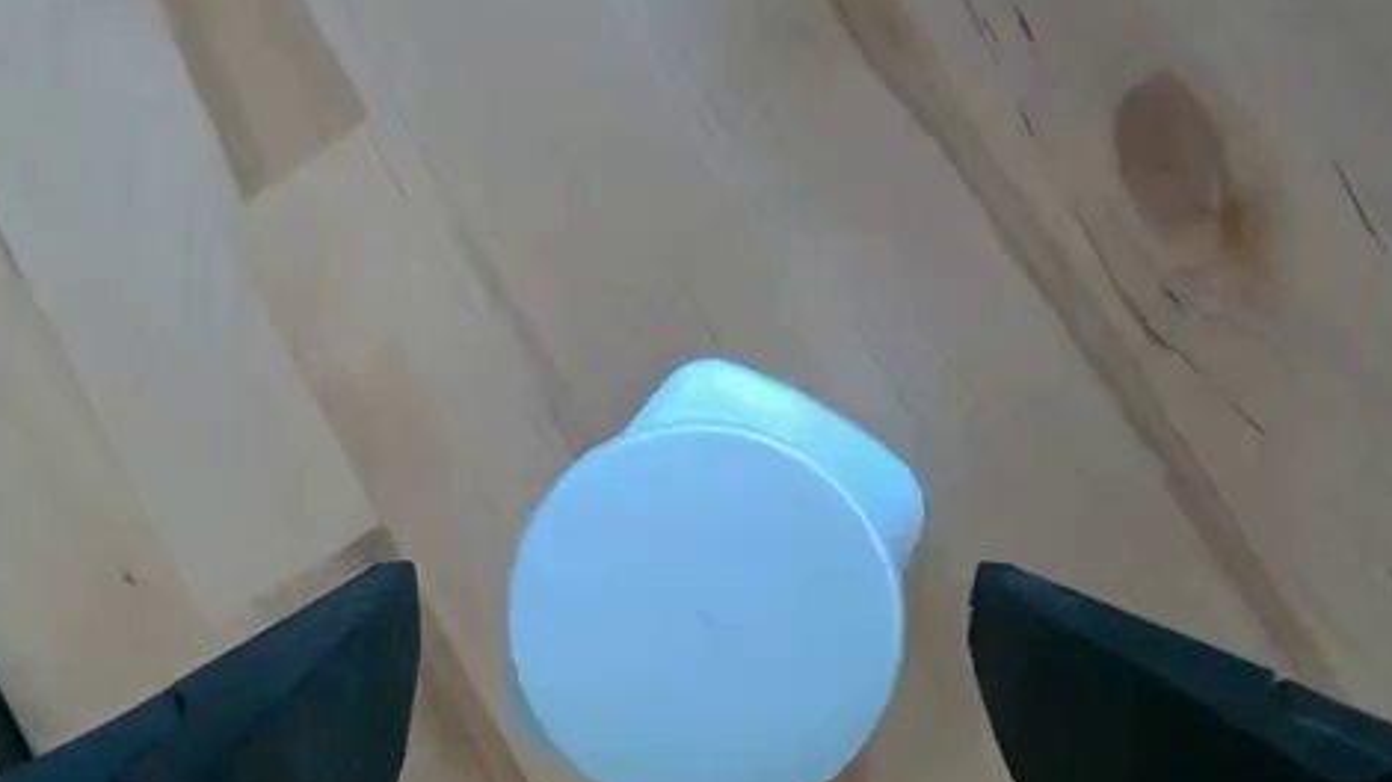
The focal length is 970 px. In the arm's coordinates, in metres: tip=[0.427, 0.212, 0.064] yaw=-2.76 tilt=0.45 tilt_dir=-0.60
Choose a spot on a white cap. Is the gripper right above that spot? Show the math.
White cap: at (706, 626)
Spot straight below the gripper: (712, 597)
Offset right in the image ≈ 0.002 m
Offset up in the image ≈ 0.000 m
Image right, in the arm's axes = (cos(yaw), sin(yaw)) = (cos(-2.76), sin(-2.76)) = (-0.928, -0.372)
Image up, in the arm's axes = (-sin(yaw), cos(yaw)) = (0.372, -0.928)
Move = offset right · image right + offset up · image up = 0.002 · (-0.928, -0.372) + 0.000 · (0.372, -0.928) = (-0.002, -0.001) m
Goal = tip + move = (0.427, 0.212) + (-0.002, -0.001) = (0.425, 0.211) m
Length of the move = √((-0.002)² + (-0.001)²) = 0.002 m
Lined up (within 0.02 m)? 0.002 < 0.02, so yes
